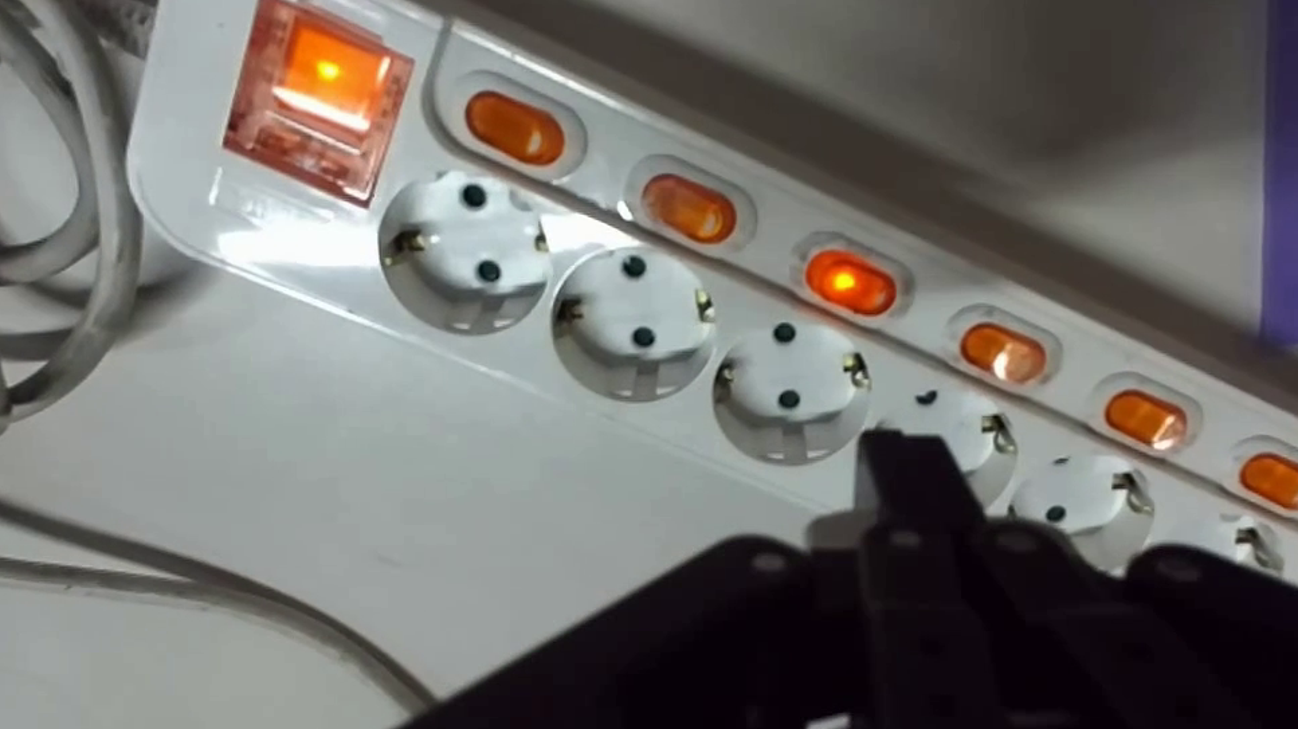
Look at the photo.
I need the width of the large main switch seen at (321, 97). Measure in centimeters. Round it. Maybe 3 centimeters.
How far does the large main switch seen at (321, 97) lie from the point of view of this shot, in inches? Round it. 8 inches, roughly.
